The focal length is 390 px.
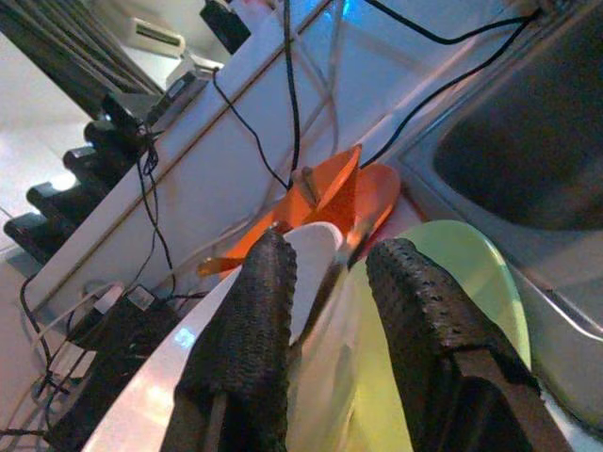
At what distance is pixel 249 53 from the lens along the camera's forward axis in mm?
486

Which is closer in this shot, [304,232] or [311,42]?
[304,232]

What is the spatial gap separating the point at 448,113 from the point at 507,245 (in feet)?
0.992

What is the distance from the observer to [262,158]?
0.534 metres

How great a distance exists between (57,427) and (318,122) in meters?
0.453

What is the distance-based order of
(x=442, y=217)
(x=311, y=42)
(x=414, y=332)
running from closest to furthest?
(x=414, y=332)
(x=442, y=217)
(x=311, y=42)

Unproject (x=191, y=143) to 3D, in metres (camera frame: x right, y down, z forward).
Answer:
(-0.159, -0.116, 0.536)

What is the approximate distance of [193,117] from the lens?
1.707ft

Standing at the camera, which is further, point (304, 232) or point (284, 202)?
point (284, 202)

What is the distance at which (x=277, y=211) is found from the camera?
45.6 cm

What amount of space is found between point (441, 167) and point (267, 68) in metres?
0.265

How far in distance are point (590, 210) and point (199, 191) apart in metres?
0.487

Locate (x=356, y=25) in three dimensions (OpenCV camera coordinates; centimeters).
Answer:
(6.6, -25.1, 47.4)

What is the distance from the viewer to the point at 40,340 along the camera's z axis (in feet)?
2.096

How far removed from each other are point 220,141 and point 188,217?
0.130 meters

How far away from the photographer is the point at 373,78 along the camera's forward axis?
1.644 feet

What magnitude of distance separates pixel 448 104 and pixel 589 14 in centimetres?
15.5

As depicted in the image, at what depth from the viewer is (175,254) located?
60.6 centimetres

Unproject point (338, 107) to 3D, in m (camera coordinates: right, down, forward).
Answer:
(0.047, -0.161, 0.516)

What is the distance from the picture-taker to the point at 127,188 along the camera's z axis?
563mm

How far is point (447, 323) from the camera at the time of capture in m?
0.064

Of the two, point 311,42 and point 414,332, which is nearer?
point 414,332

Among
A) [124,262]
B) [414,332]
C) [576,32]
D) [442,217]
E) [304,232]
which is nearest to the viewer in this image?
[414,332]
